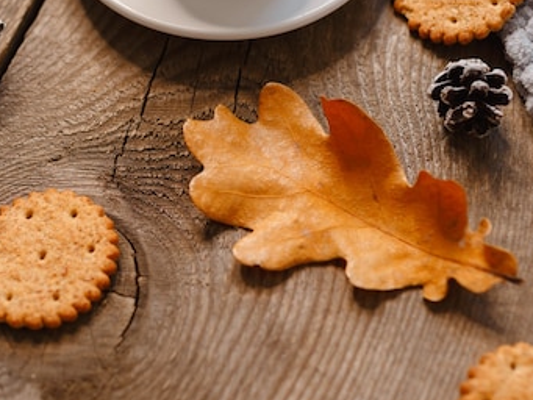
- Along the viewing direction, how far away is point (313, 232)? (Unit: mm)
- It's 544 mm away.
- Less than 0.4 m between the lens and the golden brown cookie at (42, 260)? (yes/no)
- no
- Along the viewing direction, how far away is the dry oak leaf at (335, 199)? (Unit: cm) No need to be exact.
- Approximately 55 cm.
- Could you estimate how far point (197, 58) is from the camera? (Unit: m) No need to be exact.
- 0.60 m.
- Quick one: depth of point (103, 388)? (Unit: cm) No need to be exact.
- About 52 cm from the camera.
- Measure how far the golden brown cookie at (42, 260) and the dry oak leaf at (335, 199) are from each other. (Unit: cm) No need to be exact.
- It comes to 11 cm.
